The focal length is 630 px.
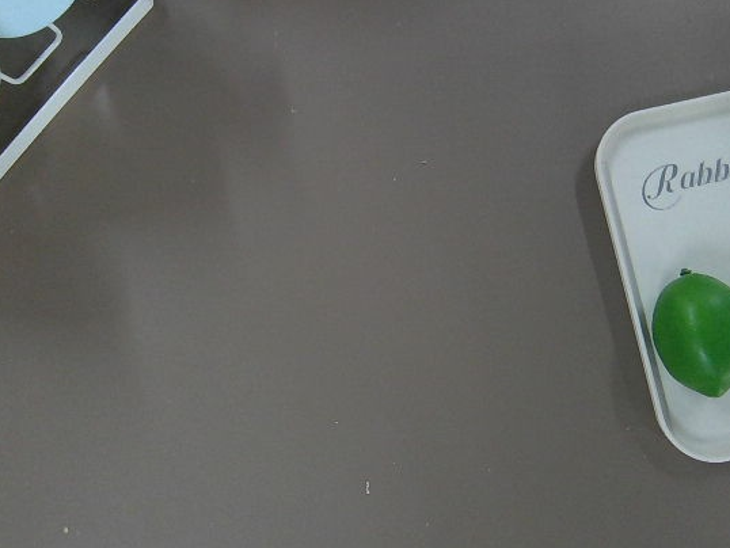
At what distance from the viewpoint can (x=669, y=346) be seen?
0.361 m

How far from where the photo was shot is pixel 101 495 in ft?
1.285

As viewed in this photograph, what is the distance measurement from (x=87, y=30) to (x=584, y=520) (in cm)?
43.8

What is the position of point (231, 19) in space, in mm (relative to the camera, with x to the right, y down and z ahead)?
(-87, -165, 413)

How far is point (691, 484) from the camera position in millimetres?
383

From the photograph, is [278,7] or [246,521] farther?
[278,7]

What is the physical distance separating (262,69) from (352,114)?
6.5 centimetres

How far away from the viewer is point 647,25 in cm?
40.7

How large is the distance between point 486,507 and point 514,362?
9.1cm

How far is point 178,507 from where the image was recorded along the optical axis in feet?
1.279

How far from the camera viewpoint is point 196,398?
0.394 metres

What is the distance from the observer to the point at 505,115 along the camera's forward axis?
1.325 ft

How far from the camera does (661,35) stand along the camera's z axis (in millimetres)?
406

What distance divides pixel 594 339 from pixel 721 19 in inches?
8.92

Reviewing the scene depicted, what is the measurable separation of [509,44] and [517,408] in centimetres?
23.4

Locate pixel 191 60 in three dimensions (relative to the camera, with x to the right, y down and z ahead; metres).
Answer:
(-0.112, -0.138, 0.412)

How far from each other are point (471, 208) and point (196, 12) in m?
0.219

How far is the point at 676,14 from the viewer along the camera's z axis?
0.407 m

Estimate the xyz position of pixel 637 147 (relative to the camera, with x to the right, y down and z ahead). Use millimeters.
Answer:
(174, -81, 399)
